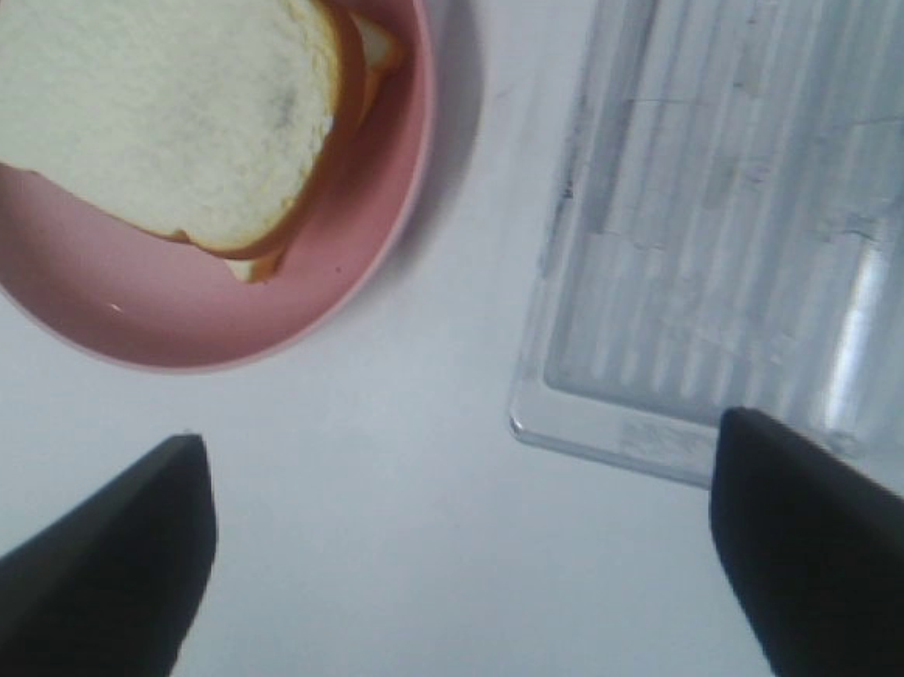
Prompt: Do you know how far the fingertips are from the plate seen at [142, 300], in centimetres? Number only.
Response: 23.7

